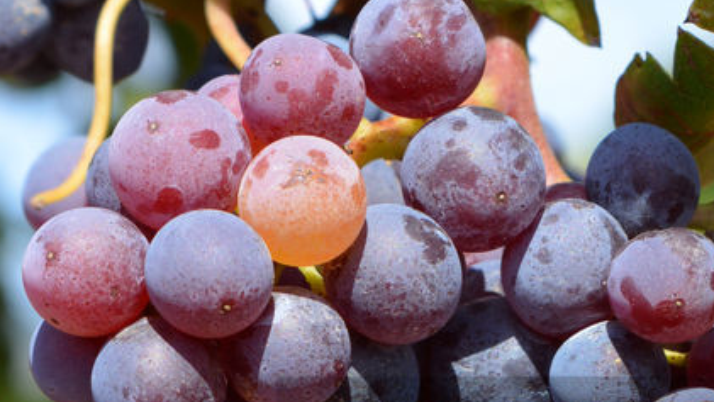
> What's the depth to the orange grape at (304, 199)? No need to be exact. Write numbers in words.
thirty-two centimetres
